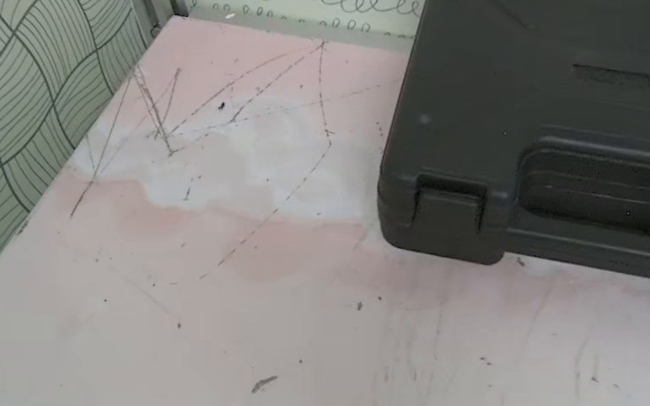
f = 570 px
Does the camera see the spot at <2, 138> from a shorter distance than the spot at <636, 34>?
Nope.
Find the real distance, not the image one, between the spot at <636, 34> and the spot at <575, 331>. Give it in cm.
17.0 centimetres
Say the depth of the spot at <575, 331>. Give it in cm.
Roughly 28.5 centimetres from the viewpoint.
How far is it from the spot at <425, 139> over to the spot at <2, 138>? Give it in cm.
Roughly 27.9 centimetres in a straight line.
Find the distance between the spot at <480, 273> and the camera. Give it in cm.
Approximately 31.3 centimetres.
Say the depth of the spot at <425, 139>. Give it in cm.
Approximately 28.8 centimetres.
What's the depth of the spot at <412, 403> in this frame? Give it in cm.
About 27.5 centimetres from the camera.
Depth to the spot at <322, 367>, please. Give it in cm.
It's roughly 29.3 centimetres from the lens.
